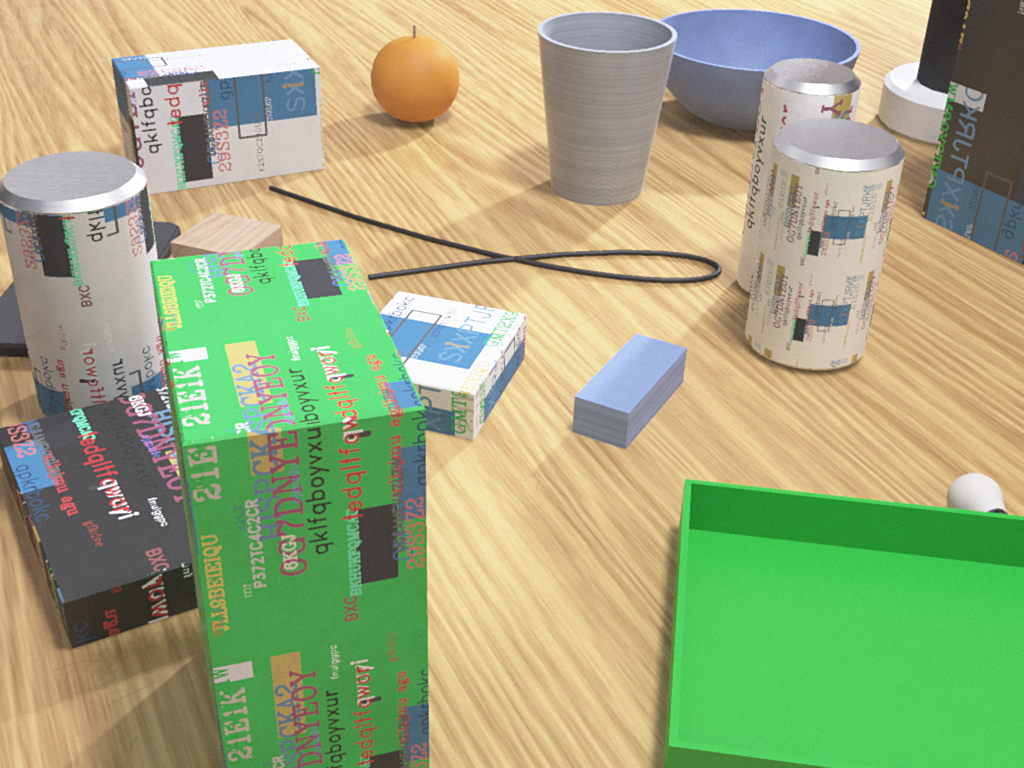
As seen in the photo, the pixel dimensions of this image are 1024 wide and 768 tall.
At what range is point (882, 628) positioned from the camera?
507 mm

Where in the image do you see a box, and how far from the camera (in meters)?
(456,357), 0.630 meters

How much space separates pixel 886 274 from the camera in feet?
2.568

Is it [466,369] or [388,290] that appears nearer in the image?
[466,369]

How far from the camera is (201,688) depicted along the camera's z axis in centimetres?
47.4

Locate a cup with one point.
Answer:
(602,101)

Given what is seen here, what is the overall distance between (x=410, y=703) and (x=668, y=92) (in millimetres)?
771

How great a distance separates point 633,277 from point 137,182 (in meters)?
0.310

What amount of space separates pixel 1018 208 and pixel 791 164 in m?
0.241

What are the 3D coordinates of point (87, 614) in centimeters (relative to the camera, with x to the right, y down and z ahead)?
(-16.3, 8.9, 48.4)

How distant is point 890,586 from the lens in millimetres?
529

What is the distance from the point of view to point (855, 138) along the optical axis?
0.641m

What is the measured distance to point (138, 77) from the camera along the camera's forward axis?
2.723ft

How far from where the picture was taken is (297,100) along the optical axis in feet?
2.838

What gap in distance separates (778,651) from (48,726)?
27.6 centimetres

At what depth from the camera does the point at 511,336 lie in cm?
65.0

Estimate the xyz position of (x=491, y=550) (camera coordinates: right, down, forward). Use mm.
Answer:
(-9, 72, 547)

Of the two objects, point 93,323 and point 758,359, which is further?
point 758,359

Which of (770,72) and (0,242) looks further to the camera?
(0,242)
